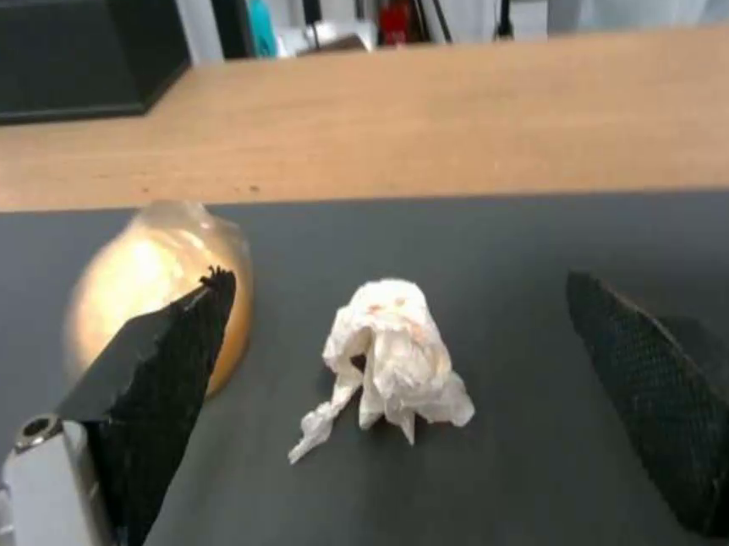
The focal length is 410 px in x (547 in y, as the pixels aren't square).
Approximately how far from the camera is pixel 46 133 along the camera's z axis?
0.404 m

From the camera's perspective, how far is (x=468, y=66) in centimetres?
38.9

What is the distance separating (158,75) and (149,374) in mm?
439

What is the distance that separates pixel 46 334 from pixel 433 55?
0.361m

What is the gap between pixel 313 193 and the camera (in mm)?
288

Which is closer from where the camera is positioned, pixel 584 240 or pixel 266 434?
pixel 266 434

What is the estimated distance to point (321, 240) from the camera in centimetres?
25.1

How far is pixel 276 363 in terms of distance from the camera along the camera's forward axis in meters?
0.202

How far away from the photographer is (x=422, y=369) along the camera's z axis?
0.155m

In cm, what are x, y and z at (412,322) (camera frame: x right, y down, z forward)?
(1.9, 1.5, 16.3)

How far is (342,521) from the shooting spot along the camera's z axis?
0.153 metres

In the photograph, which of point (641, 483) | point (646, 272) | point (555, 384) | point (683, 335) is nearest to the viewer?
point (683, 335)

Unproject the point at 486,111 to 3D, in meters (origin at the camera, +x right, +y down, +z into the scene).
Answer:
(0.099, -0.097, 0.332)

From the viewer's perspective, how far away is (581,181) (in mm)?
265

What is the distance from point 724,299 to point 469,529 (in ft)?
0.488

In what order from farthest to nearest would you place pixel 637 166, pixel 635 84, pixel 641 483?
pixel 635 84 > pixel 637 166 > pixel 641 483

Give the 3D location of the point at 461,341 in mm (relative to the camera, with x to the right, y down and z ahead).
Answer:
(46, 24, 192)

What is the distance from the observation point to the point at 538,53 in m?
0.391

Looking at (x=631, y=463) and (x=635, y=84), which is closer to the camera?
(x=631, y=463)

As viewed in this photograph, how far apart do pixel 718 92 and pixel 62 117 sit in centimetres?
58.8

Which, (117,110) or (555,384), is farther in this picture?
(117,110)

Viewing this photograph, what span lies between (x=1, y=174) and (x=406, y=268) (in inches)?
14.40

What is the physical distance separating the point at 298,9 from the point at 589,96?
3.096 feet
